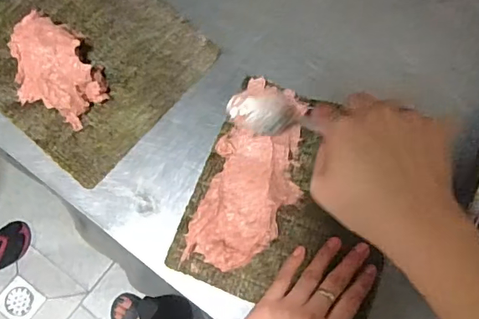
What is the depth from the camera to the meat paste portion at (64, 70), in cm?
47.0
